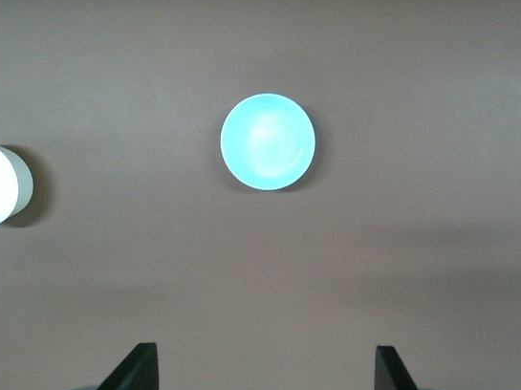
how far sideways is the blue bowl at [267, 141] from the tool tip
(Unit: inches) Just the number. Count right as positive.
-1
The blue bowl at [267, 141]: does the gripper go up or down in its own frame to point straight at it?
up
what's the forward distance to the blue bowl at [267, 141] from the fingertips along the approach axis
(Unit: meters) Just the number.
0.36
